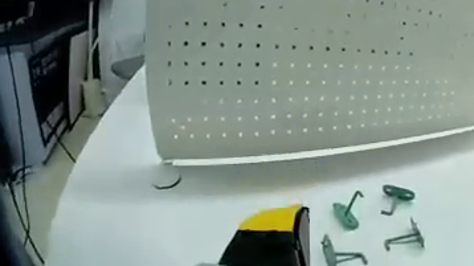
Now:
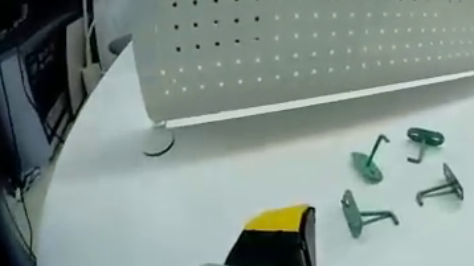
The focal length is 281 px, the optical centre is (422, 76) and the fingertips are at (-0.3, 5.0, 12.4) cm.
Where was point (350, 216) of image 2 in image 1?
[328, 254]
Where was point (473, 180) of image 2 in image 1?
[437, 231]
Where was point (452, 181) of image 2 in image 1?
[416, 232]
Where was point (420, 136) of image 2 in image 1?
[393, 192]
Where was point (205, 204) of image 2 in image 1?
[208, 233]
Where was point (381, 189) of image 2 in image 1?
[356, 235]
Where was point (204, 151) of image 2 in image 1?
[206, 190]
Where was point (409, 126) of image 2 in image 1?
[384, 183]
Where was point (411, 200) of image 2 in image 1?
[380, 245]
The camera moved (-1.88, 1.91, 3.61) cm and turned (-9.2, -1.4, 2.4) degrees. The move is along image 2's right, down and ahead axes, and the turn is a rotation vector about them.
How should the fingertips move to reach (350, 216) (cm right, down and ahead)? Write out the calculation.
Match in image 1: (328, 254)
Lens distortion: too large to triangulate
Estimated depth ~ 20.1 cm
Right of the camera ~ -5.8 cm
Down from the camera ~ 11.3 cm
Offset = (right, down, depth) - fingertips = (-5.8, 11.3, 20.1) - (-0.3, 5.0, 12.4) = (-5.5, 6.3, 7.7) cm
Would the fingertips close on that exact spot? no
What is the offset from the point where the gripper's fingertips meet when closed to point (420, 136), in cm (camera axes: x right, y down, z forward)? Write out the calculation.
Match in image 1: (393, 192)
Lens distortion: too large to triangulate
Estimated depth ~ 33.3 cm
Right of the camera ~ -0.3 cm
Down from the camera ~ 7.3 cm
Offset = (right, down, depth) - fingertips = (-0.3, 7.3, 33.3) - (-0.3, 5.0, 12.4) = (0.0, 2.3, 20.9) cm
Would the fingertips close on that exact spot? no
